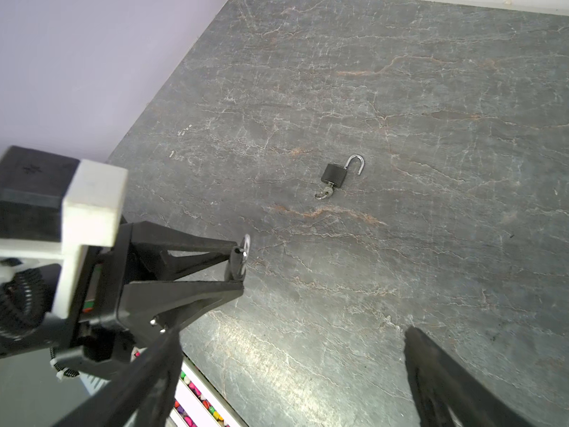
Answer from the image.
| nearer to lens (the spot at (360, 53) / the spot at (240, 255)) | spot at (240, 255) |
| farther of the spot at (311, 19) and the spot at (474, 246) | spot at (311, 19) |
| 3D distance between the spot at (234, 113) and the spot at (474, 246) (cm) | 45.4 |
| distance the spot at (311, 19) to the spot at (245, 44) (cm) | 15.8 |
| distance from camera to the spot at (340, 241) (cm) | 34.3 |
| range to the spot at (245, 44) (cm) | 54.8 |
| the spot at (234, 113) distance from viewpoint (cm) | 48.8 |
